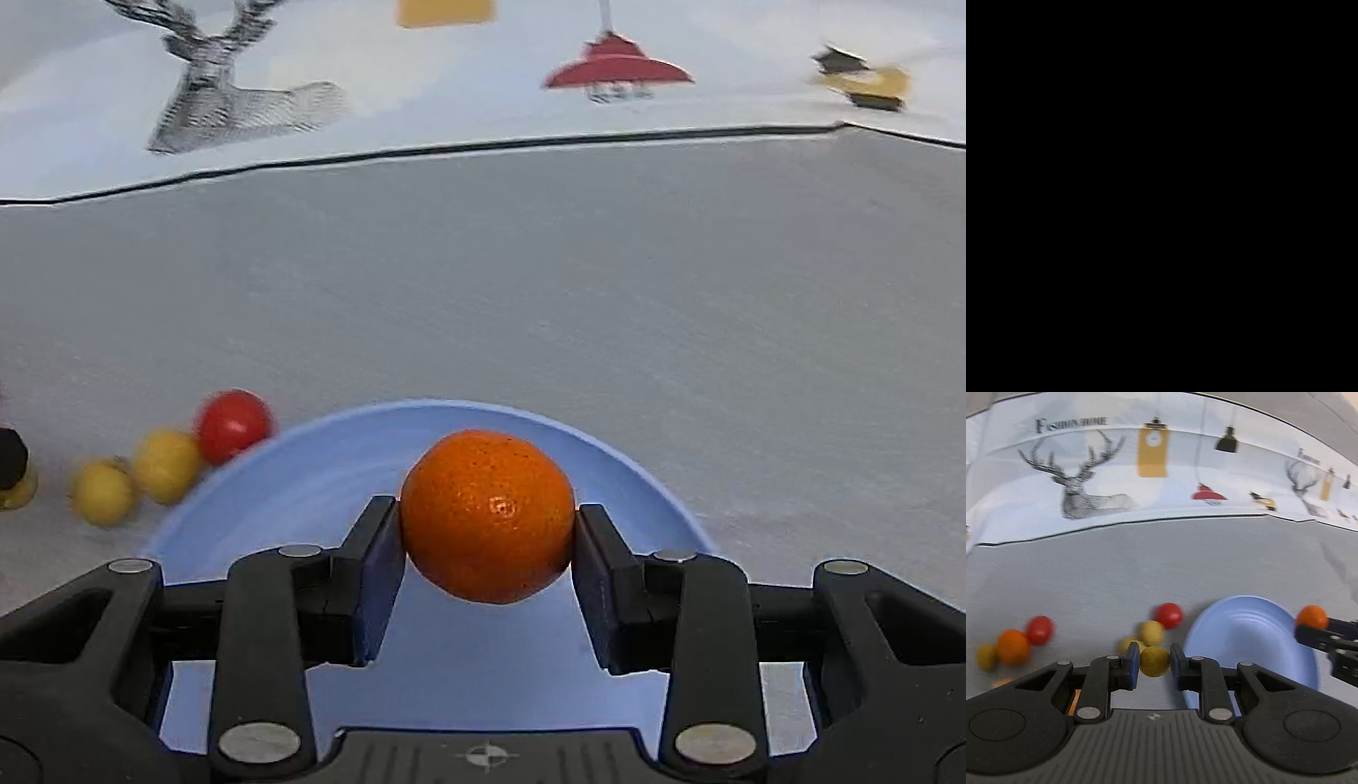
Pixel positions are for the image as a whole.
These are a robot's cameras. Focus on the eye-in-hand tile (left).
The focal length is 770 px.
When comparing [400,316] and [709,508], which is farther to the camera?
[400,316]

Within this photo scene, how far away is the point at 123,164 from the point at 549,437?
0.314 m

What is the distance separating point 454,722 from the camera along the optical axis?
0.217m

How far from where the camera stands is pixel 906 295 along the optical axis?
29.1 cm

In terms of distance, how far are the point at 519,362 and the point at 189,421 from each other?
5.31 inches

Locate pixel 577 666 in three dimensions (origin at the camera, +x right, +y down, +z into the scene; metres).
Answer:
(0.028, 0.083, 0.222)

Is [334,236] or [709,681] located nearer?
[709,681]

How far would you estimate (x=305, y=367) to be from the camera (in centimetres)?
30.6

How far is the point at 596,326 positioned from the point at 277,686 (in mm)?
248

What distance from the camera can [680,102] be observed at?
0.374m

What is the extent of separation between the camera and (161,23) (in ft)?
1.481

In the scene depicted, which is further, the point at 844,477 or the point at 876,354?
the point at 876,354

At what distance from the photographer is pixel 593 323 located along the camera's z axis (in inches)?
11.87

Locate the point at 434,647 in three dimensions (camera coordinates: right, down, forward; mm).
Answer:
(-15, 80, 232)

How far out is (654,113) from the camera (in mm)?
371

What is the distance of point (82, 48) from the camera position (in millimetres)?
453

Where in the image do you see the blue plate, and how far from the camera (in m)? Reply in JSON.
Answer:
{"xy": [311, 483], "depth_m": 0.256}

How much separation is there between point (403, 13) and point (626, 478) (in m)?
0.339
